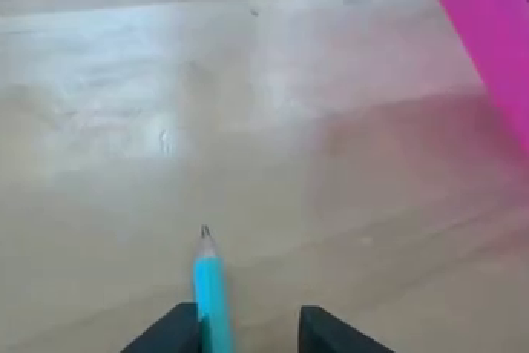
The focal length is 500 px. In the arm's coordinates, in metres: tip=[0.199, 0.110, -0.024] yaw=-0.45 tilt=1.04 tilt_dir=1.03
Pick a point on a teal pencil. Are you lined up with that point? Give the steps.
Teal pencil: pixel (218, 352)
Where the gripper would land if lowered straight down: (251, 332)
Error right in the image ≈ -0.010 m
Error up in the image ≈ -0.013 m
Image right, in the arm's axes = (cos(yaw), sin(yaw)) = (cos(-0.45), sin(-0.45)) = (0.900, -0.435)
Image up, in the arm's axes = (-sin(yaw), cos(yaw)) = (0.435, 0.900)
Move = error right × image right + error up × image up = -0.010 × (0.900, -0.435) + (-0.013) × (0.435, 0.900) = (-0.015, -0.007) m
New position = tip + move = (0.199, 0.110) + (-0.015, -0.007) = (0.184, 0.103) m
Distance to move = √((-0.015)² + (-0.007)²) = 0.017 m
Lined up (within 0.02 m)? 0.017 < 0.02, so yes
